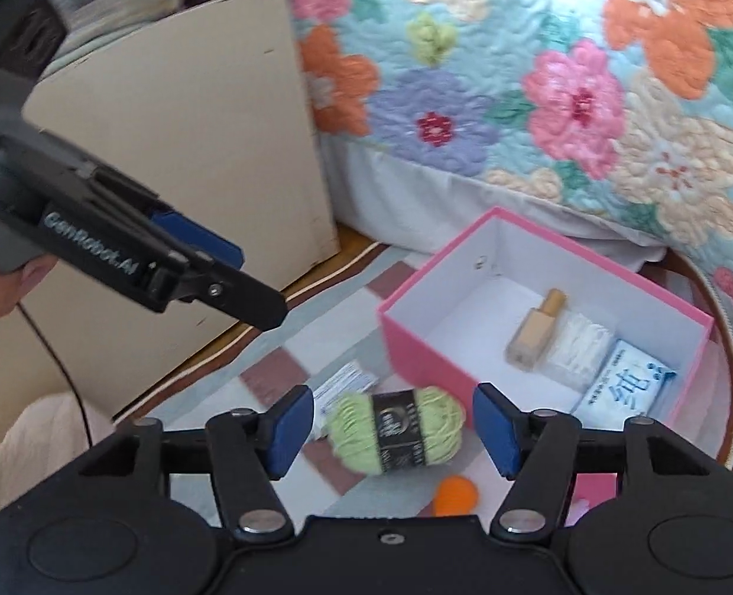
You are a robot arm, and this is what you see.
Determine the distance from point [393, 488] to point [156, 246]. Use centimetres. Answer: About 35.0 cm apart.
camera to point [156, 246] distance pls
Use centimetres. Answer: 13.0 cm or so.
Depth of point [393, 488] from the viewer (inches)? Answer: It's roughly 15.8 in from the lens.
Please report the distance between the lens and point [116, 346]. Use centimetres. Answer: I'd estimate 45.0 cm.
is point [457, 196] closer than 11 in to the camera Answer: nope
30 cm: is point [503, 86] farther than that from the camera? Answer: yep
